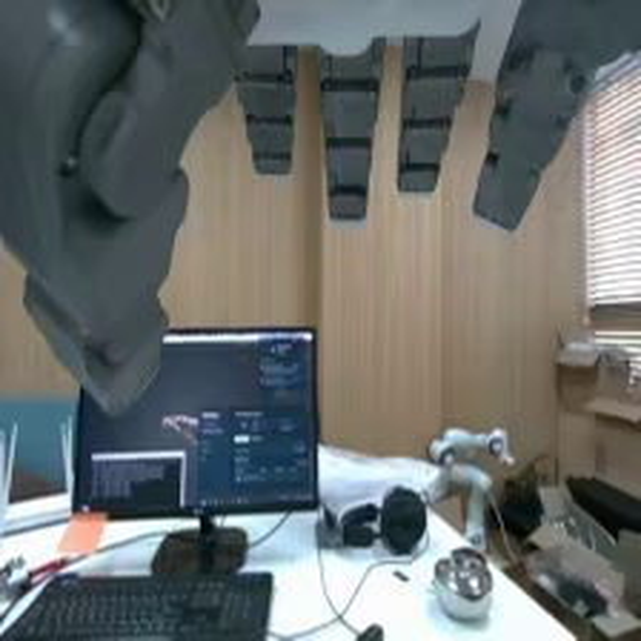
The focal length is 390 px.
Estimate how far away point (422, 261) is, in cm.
266.3
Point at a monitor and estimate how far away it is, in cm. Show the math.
Pixel: (227, 424)
Edges: (78, 423), (316, 423)
Apparent size = 316 − 78 = 238 px
Real size ≈ 54.5 cm
Depth = focal length × real size / apparent size = 390 × 54.5 / 238 = 89.3 cm
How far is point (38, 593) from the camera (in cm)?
76.1
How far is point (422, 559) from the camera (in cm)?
90.6
